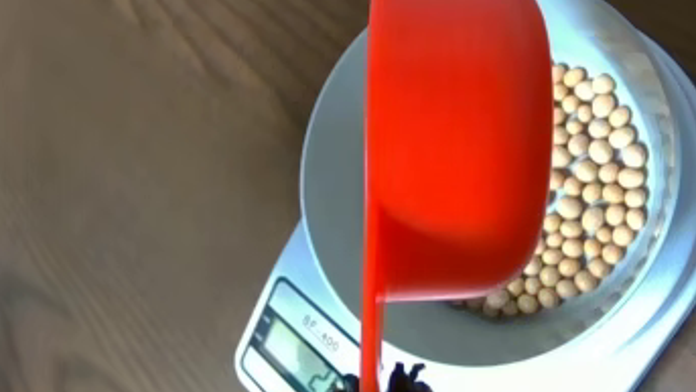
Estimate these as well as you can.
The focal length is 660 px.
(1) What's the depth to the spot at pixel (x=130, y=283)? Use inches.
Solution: Estimated at 16 in.
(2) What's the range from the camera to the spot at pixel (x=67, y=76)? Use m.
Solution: The camera is 0.45 m from the spot at pixel (x=67, y=76).
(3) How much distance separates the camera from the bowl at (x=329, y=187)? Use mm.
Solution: Somewhere near 231 mm.
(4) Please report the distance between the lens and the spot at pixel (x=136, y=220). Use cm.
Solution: Its depth is about 40 cm.
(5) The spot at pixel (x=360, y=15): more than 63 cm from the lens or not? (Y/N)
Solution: N
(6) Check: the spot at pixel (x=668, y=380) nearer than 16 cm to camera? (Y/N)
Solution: N
